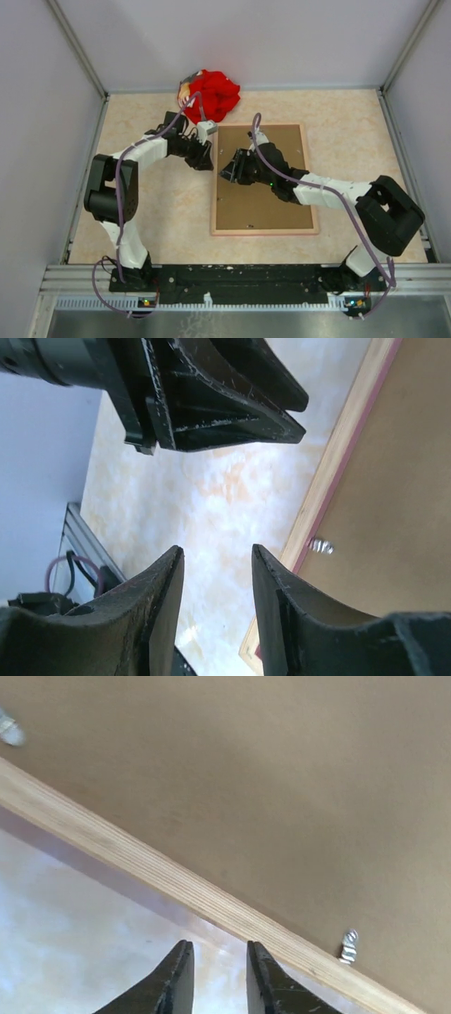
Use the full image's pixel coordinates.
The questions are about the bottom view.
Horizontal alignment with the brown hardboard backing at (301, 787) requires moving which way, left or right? right
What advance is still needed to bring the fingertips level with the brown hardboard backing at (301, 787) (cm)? 9
